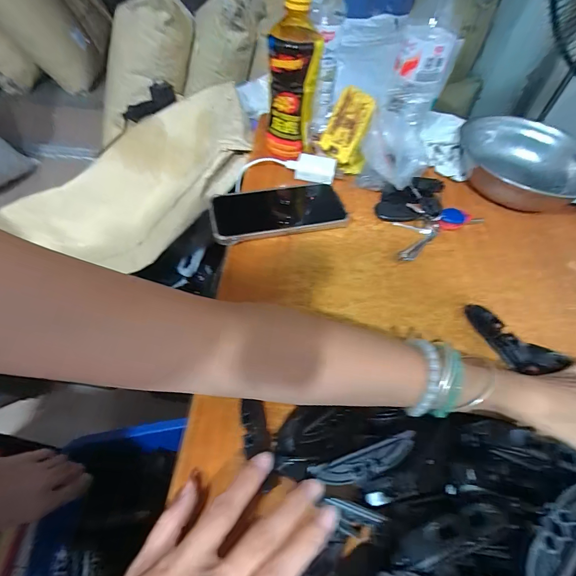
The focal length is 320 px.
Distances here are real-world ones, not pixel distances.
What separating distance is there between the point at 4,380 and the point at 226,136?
2.641 ft

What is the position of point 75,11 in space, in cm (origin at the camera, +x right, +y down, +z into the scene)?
(-124.0, -162.0, 193.7)

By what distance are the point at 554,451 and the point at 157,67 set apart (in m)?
1.486

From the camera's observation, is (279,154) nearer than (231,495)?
No

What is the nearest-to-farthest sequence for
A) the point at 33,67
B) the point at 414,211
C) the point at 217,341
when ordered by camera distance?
the point at 217,341
the point at 414,211
the point at 33,67

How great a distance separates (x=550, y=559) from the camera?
169 mm

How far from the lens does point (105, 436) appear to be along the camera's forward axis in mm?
520

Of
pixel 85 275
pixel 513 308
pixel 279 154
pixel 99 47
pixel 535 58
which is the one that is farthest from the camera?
pixel 99 47

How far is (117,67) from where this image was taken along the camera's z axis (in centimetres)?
119.3

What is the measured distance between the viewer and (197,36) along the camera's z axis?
1.198 metres

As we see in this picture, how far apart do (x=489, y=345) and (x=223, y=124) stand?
0.608 m

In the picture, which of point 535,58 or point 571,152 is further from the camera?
point 535,58

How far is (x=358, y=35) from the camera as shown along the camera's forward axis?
89.4cm

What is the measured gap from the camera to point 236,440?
25.9 cm

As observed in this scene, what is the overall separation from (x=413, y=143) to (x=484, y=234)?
0.182 metres

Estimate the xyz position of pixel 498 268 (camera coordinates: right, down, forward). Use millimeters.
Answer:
(257, -24, 384)

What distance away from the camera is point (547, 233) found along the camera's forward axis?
1.394 feet

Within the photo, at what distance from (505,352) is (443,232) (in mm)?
172

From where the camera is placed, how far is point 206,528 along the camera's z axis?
18.6cm

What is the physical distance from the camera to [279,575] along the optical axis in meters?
0.170

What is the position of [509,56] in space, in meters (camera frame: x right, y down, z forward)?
(0.787, -0.820, 1.116)

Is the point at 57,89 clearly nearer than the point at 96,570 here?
No

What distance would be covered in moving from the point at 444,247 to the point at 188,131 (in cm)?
58.6
